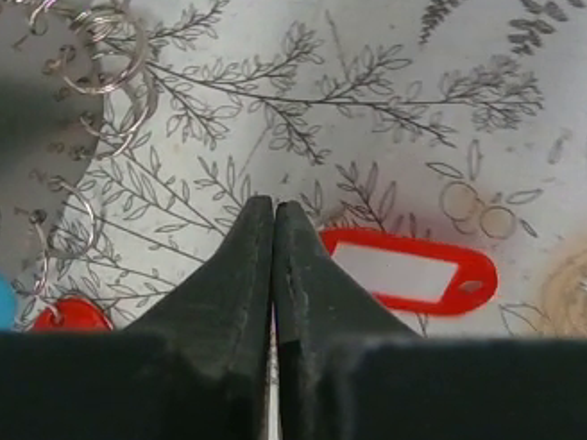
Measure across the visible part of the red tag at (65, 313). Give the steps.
Real size ~ 1.7 cm
Edges: (40, 313), (104, 313)
Size in pixels = 104 - 40 = 64 px
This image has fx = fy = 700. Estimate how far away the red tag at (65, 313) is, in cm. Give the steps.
Depth = focal length * real size / size in pixels = 700 * 1.7 / 64 = 18.6 cm
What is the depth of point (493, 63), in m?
0.17
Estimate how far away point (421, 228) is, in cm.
17.3
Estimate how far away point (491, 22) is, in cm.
16.6
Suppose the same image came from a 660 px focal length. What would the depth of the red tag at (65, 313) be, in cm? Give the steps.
Depth = focal length * real size / size in pixels = 660 * 1.7 / 64 = 17.5 cm
